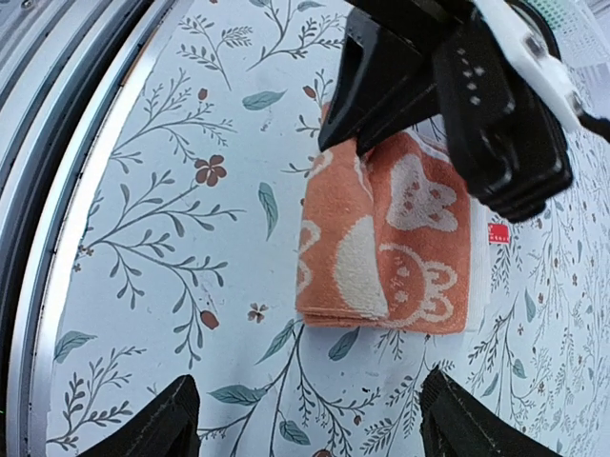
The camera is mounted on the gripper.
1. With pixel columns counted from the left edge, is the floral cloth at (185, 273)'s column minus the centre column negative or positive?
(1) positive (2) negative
(2) negative
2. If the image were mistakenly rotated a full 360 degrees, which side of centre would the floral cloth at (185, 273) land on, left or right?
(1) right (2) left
(2) left
